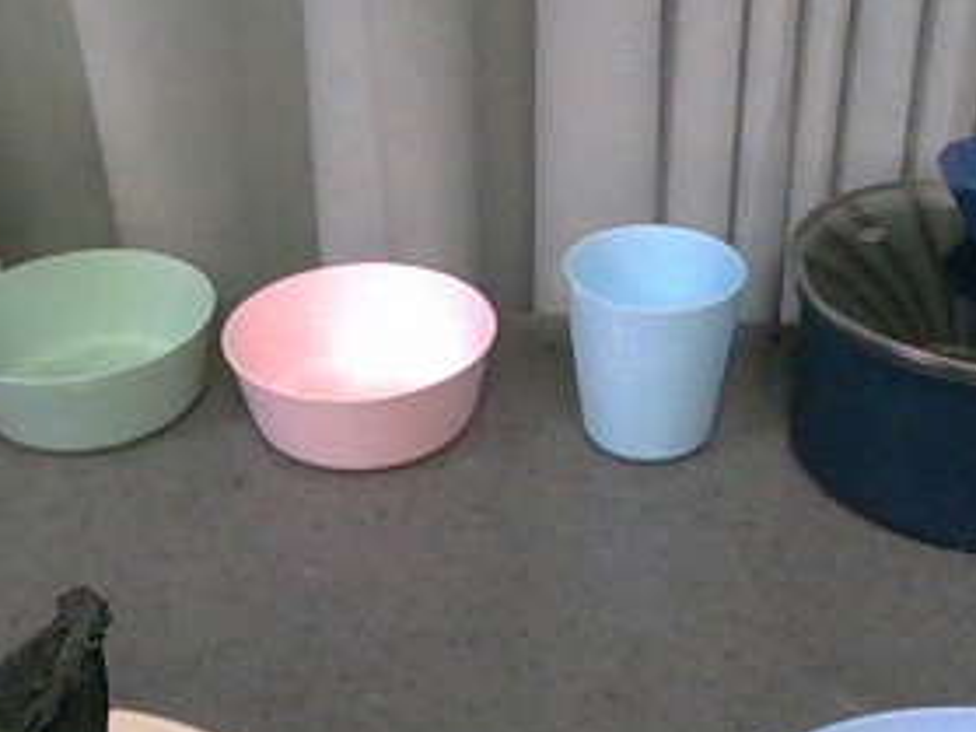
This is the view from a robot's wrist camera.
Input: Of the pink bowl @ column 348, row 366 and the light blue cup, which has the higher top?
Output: The light blue cup.
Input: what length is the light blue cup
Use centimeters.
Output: Roughly 10.2 centimetres.
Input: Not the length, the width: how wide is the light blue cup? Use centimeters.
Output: Roughly 6.2 centimetres.
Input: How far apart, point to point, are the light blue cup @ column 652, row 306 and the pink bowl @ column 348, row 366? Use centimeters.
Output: Roughly 14.3 centimetres.
